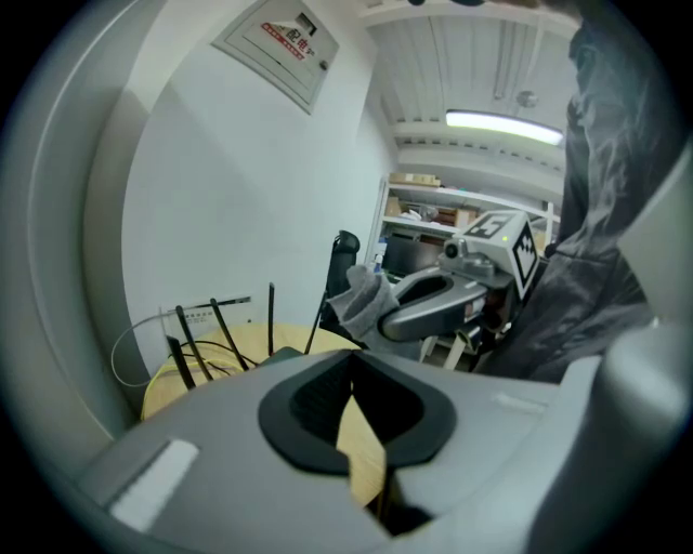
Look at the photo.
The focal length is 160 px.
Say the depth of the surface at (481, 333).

14.6cm

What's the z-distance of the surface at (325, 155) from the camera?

70.3cm

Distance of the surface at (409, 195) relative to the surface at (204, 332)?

218.9cm

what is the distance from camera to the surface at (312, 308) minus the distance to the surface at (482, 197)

-40.3cm

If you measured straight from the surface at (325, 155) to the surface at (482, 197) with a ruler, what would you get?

165.4cm

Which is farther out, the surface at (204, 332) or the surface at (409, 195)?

the surface at (409, 195)

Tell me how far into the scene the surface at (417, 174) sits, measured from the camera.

151.3cm

